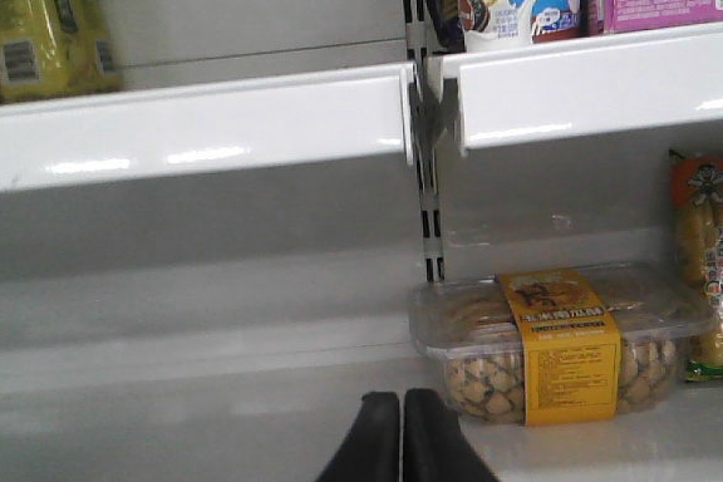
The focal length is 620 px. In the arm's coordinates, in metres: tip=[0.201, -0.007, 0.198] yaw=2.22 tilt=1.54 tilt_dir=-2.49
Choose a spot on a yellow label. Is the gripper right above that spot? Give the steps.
Yellow label: pixel (554, 345)
Where the gripper would land: below the image
Gap right in the image ≈ 0.108 m
Gap up in the image ≈ 0.314 m
Image right, in the arm's axes = (cos(yaw), sin(yaw)) = (cos(2.22), sin(2.22)) = (-0.605, 0.797)
Image up, in the arm's axes = (-sin(yaw), cos(yaw)) = (-0.797, -0.605)
Move = gap right × image right + gap up × image up = 0.108 × (-0.605, 0.797) + 0.314 × (-0.797, -0.605) = (-0.316, -0.104) m
Goal = tip + move = (0.201, -0.007) + (-0.316, -0.104) = (-0.115, -0.111) m
Length of the move = √((-0.316)² + (-0.104)²) = 0.333 m
Lined up (within 0.02 m)? 0.333 ≥ 0.02, so no
